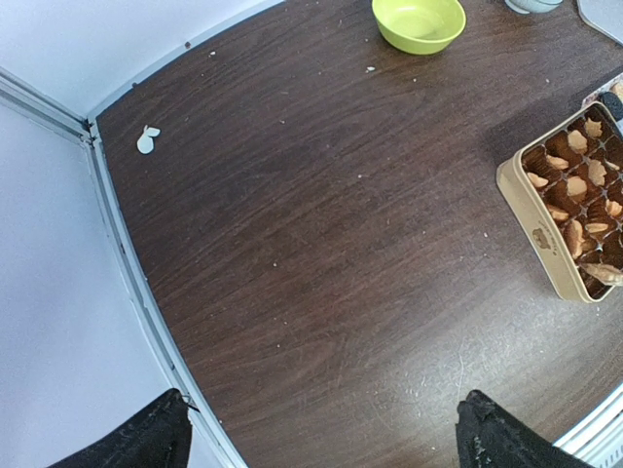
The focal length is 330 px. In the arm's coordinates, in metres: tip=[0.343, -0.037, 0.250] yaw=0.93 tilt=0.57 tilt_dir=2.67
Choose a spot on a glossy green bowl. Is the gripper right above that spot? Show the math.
Glossy green bowl: pixel (419, 26)
Spot straight below the gripper: (347, 326)
Offset right in the image ≈ 0.102 m
Offset up in the image ≈ 0.369 m
Image right, in the arm's axes = (cos(yaw), sin(yaw)) = (cos(0.93), sin(0.93)) = (0.598, 0.802)
Image up, in the arm's axes = (-sin(yaw), cos(yaw)) = (-0.802, 0.598)
Move = offset right × image right + offset up × image up = 0.102 × (0.598, 0.802) + 0.369 × (-0.802, 0.598) = (-0.235, 0.302) m
Target = tip + move = (0.343, -0.037) + (-0.235, 0.302) = (0.108, 0.265) m
Length of the move = √((-0.235)² + 0.302²) = 0.383 m
Lined up (within 0.02 m)? 0.383 ≥ 0.02, so no
